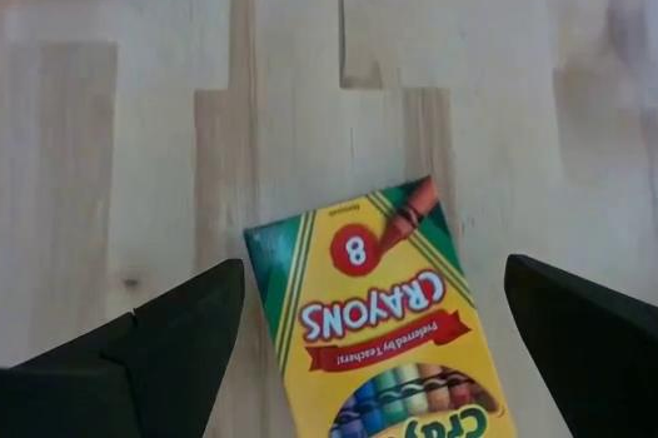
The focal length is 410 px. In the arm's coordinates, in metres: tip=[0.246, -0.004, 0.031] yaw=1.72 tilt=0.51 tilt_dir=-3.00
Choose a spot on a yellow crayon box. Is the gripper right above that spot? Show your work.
Yellow crayon box: at (373, 319)
Spot straight below the gripper: (375, 278)
Gap right in the image ≈ -0.001 m
Gap up in the image ≈ -0.014 m
Image right, in the arm's axes = (cos(yaw), sin(yaw)) = (cos(1.72), sin(1.72)) = (-0.149, 0.989)
Image up, in the arm's axes = (-sin(yaw), cos(yaw)) = (-0.989, -0.149)
Move = gap right * image right + gap up * image up = -0.001 * (-0.149, 0.989) + (-0.014) * (-0.989, -0.149) = (0.014, 0.001) m
Goal = tip + move = (0.246, -0.004) + (0.014, 0.001) = (0.260, -0.003) m
Length of the move = sqrt(0.014^2 + 0.001^2) = 0.014 m
Lined up (within 0.02 m)? 0.014 < 0.02, so yes
